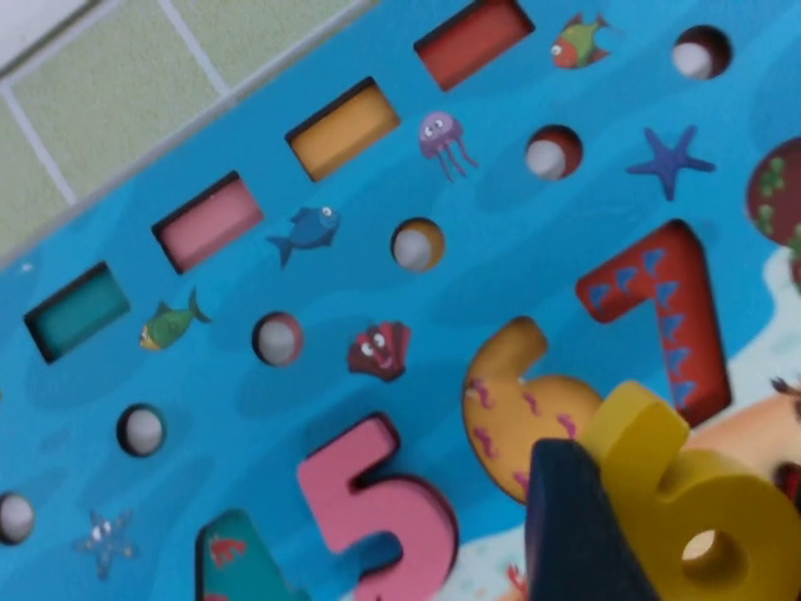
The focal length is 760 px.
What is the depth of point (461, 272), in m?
0.18
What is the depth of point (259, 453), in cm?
18.4
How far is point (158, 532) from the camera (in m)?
0.19
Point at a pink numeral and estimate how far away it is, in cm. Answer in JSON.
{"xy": [402, 506], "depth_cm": 17.0}
